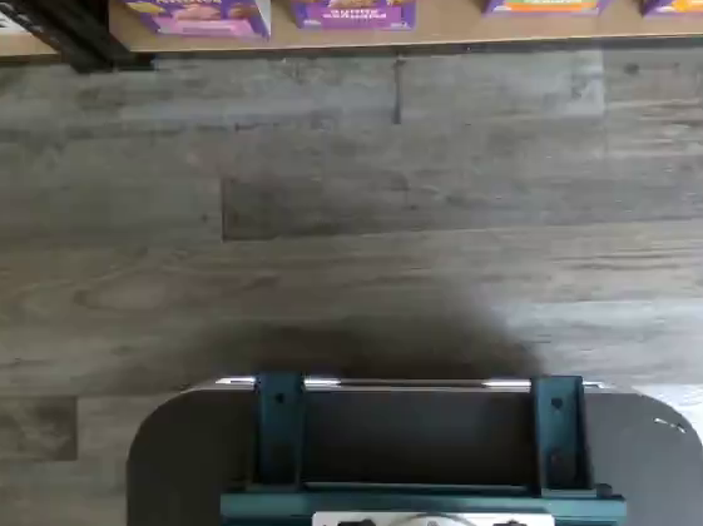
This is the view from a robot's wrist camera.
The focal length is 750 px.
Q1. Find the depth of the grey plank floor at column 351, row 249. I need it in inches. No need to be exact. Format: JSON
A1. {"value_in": 39}

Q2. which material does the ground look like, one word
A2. wood

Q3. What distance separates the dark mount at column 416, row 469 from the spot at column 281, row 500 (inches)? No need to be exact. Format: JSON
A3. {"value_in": 5}

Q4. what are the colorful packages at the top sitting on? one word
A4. shelf

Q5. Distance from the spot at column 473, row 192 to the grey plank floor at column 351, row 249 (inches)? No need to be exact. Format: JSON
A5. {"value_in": 7}

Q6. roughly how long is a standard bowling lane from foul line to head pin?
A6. about 60 feet (18 m)

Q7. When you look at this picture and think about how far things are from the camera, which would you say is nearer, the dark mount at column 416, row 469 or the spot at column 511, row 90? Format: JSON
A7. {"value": "dark mount at column 416, row 469"}

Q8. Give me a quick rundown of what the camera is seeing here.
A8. The camera looks down at a grey wood-look plank floor. Along the top edge is a tan shelf with several colorful packages on it, mostly purple. At the bottom is a dark rounded piece of hardware with teal brackets, likely part of the gripper.

